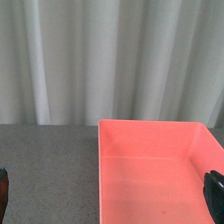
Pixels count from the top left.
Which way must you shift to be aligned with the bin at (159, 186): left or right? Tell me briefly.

My answer: right.

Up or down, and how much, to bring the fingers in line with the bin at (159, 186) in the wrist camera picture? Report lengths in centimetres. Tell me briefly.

Roughly 29.1 centimeters down.

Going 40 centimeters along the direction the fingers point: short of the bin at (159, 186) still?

No

